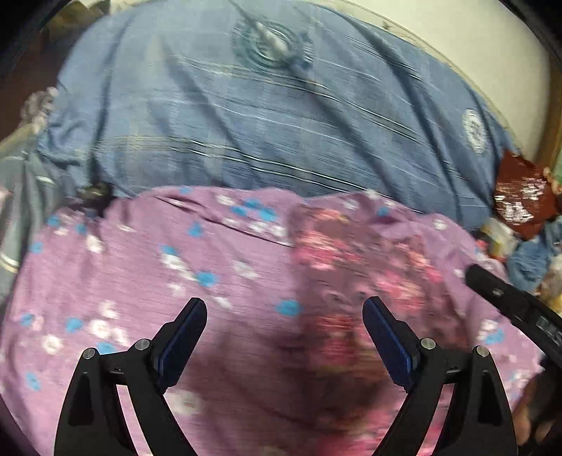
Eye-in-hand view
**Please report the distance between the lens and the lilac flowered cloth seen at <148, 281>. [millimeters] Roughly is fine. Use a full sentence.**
Measured from the camera, the lilac flowered cloth seen at <148, 281> is 197 mm away.

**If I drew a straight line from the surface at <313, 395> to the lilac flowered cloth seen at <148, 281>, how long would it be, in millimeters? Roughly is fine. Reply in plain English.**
Straight-line distance, the surface at <313, 395> to the lilac flowered cloth seen at <148, 281>: 195 mm.

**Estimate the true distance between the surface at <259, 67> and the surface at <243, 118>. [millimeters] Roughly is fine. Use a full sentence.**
Between the surface at <259, 67> and the surface at <243, 118>, the distance is 91 mm.

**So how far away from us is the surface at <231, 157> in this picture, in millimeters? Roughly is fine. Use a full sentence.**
Looking through the camera, the surface at <231, 157> is about 328 mm away.

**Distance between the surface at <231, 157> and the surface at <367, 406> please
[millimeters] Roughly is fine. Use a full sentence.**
Measured point to point, the surface at <231, 157> and the surface at <367, 406> are 364 mm apart.

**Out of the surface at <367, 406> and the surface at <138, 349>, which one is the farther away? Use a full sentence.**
Between the surface at <367, 406> and the surface at <138, 349>, the greater distance from the camera belongs to the surface at <367, 406>.

